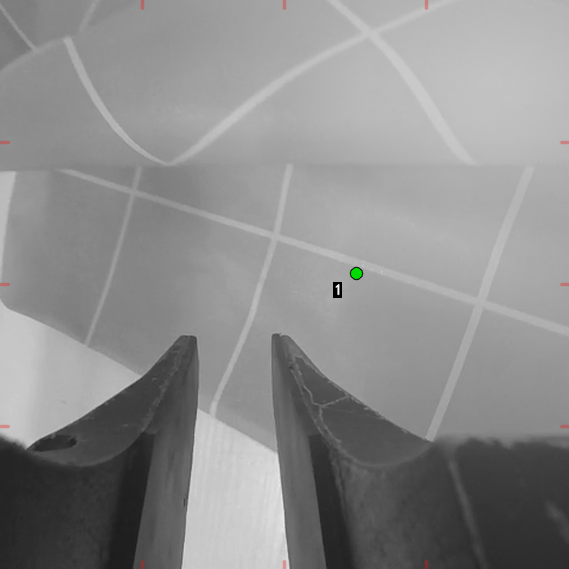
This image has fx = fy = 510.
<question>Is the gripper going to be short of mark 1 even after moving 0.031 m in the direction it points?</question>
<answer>Yes</answer>
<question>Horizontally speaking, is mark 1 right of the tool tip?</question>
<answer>Yes</answer>
